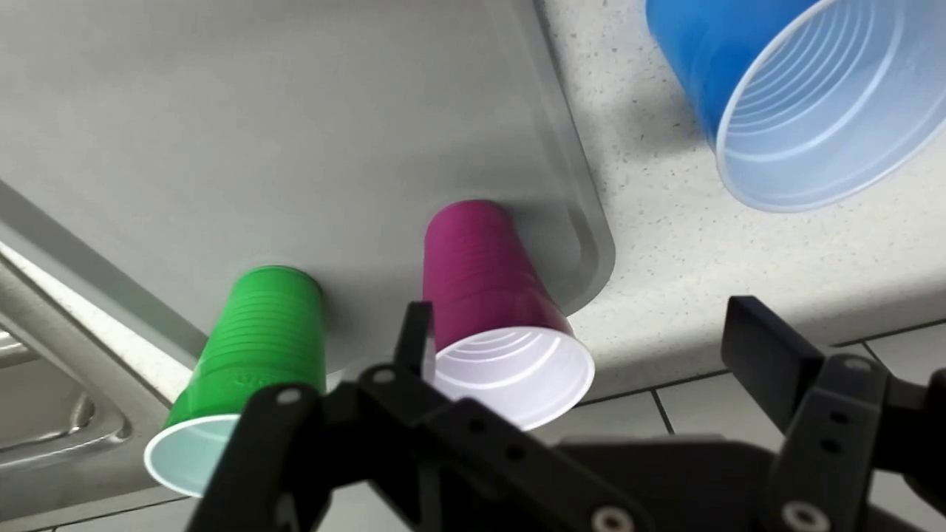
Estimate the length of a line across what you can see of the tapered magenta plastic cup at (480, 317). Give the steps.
True span ~ 13.4 cm
Endpoints: (427, 227), (543, 423)
Span in pixels = sqrt((543 - 427)**2 + (423 - 227)**2) = 228 px
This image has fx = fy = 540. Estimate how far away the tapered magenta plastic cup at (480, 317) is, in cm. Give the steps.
Depth = focal length * true span / span in pixels = 540 * 13.4 / 228 = 31.7 cm
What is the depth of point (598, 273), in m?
0.375
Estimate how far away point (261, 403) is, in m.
0.104
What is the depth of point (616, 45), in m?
0.283
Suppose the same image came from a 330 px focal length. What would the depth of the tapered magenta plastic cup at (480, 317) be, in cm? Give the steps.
Depth = focal length * true span / span in pixels = 330 * 13.4 / 228 = 19.4 cm
